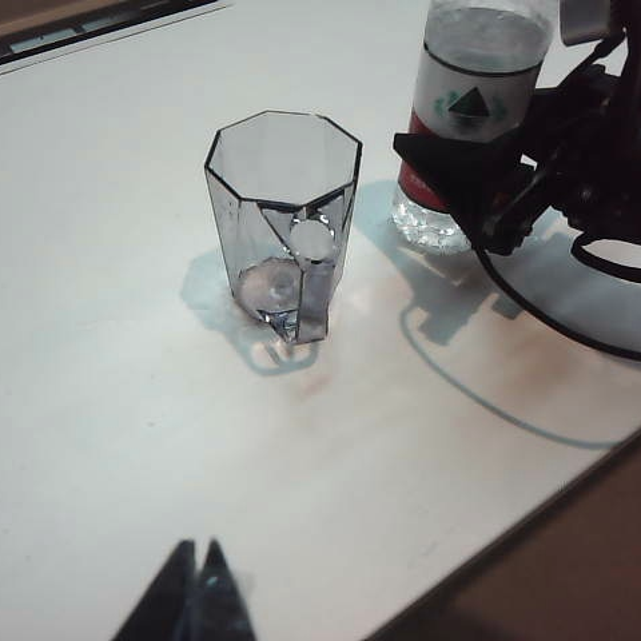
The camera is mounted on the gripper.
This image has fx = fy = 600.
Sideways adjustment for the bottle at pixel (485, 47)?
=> Right by 0.121 meters
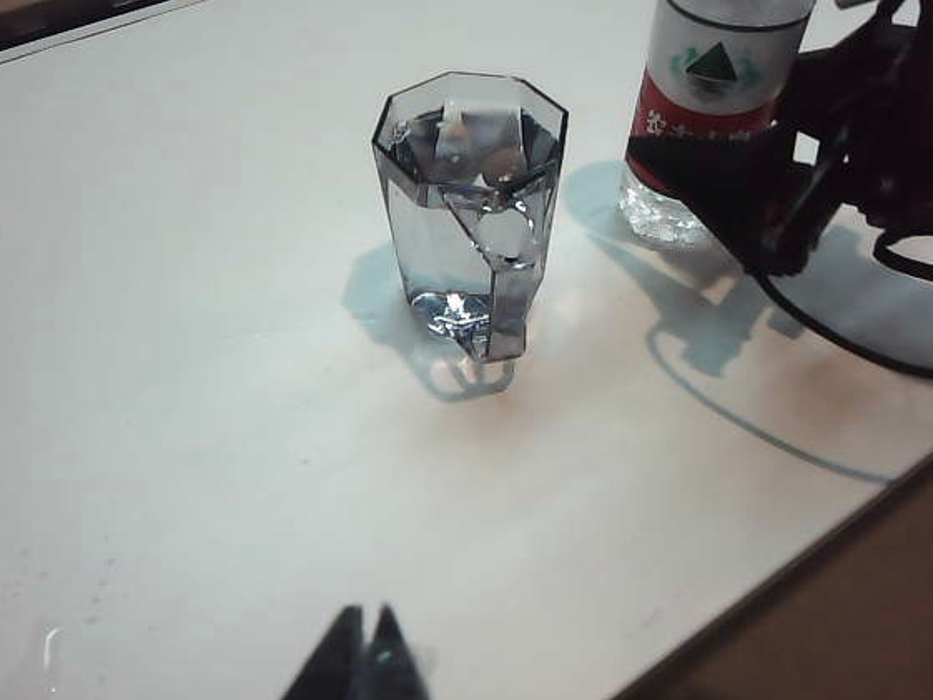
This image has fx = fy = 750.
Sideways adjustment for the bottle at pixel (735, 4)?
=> Right by 0.126 meters
